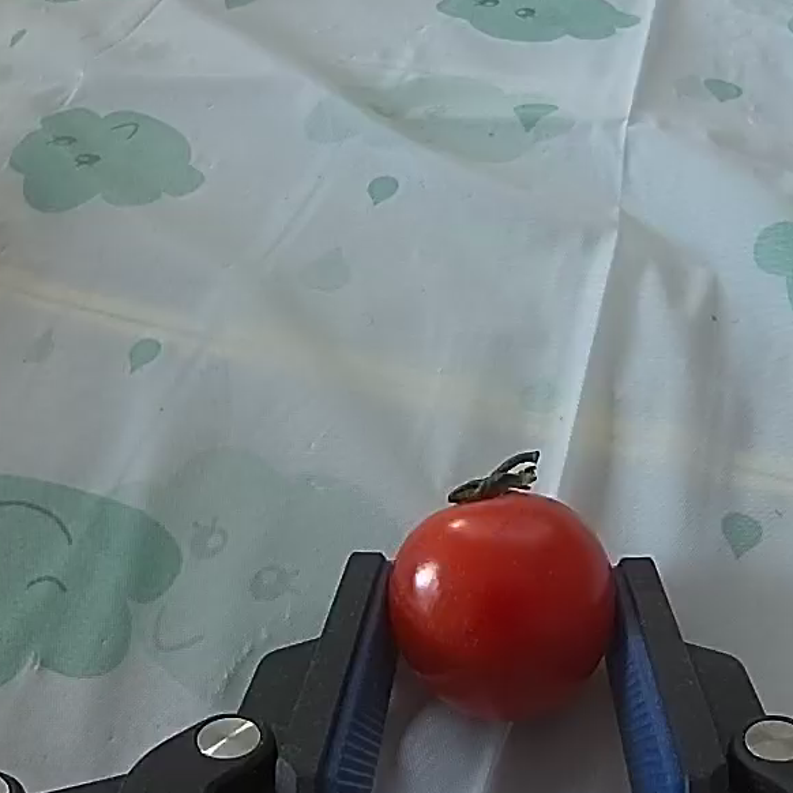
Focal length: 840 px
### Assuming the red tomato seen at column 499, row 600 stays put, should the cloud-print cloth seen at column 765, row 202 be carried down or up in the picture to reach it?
down

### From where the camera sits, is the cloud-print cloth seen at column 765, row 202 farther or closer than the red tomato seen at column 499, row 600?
farther

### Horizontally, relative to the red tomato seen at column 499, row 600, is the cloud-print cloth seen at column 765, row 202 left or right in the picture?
right

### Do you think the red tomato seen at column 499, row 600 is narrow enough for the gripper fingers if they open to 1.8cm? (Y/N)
N

